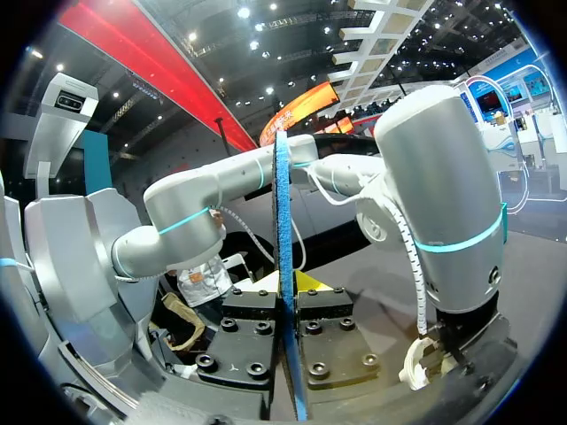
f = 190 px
**Question:** Tell me the distance from the camera to the spot at pixel x=374, y=271.
A: 96 centimeters B: 68 centimeters
**Answer:** B

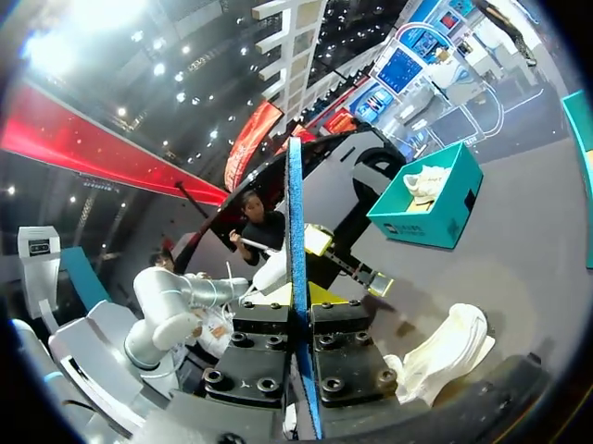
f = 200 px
**Question:** Tell me the distance from the camera to the spot at pixel x=271, y=349.
A: 3 centimeters B: 7 centimeters C: 4 centimeters
**Answer:** B

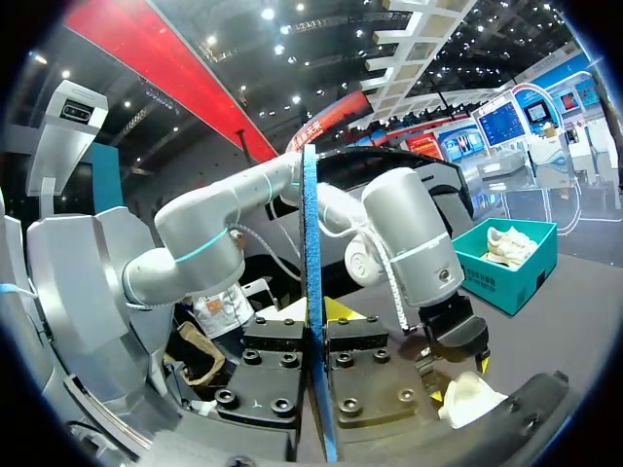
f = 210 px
**Question:** Tell me the distance from the camera to the spot at pixel x=454, y=141.
A: 593 centimeters B: 420 centimeters
**Answer:** A

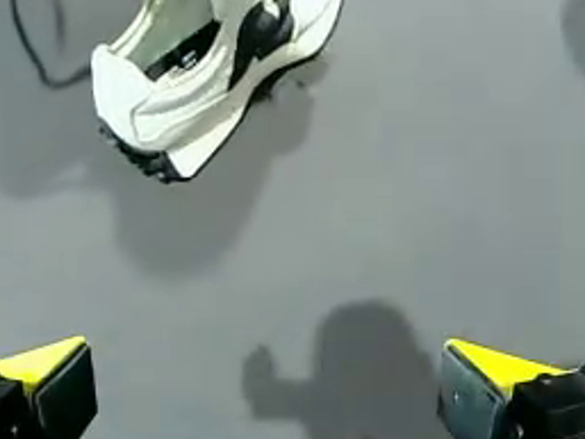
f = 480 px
**Question:** Tell me the distance from the camera to the spot at pixel x=276, y=378.
A: 33 centimeters B: 15 centimeters C: 68 centimeters D: 7 centimeters
**Answer:** A

